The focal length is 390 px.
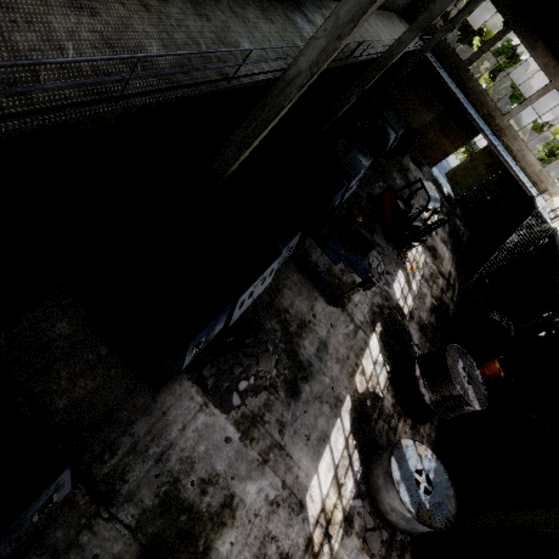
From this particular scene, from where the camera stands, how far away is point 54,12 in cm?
440

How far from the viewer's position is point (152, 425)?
697 cm

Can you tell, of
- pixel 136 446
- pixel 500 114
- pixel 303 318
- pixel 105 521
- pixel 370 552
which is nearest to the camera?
pixel 105 521

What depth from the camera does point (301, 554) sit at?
7.85 meters

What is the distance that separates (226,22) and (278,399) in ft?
26.6

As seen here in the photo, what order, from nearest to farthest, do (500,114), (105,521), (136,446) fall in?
(105,521) < (136,446) < (500,114)

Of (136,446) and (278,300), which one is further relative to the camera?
(278,300)

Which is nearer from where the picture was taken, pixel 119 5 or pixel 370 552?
pixel 119 5

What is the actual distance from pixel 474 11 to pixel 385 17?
9.98 m

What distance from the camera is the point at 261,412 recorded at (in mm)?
8853

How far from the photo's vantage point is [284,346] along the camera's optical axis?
409 inches

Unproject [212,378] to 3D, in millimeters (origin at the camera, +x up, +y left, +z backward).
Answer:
(-2188, 1507, -8356)

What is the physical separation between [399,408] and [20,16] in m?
12.8

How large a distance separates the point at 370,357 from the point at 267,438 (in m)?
5.35

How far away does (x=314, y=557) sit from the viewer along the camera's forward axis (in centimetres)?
802

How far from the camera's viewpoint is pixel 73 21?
4565 mm

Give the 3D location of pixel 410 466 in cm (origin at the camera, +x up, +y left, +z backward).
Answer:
(-470, -322, -1001)

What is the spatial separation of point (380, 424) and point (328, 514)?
3.51 m

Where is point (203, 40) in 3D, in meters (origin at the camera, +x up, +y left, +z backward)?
(3.99, 1.30, -6.54)

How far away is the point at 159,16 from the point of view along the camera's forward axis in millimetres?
5970

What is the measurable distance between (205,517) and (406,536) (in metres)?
6.03

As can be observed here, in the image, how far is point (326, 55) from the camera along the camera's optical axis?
24.5 feet

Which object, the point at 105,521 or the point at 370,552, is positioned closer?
the point at 105,521
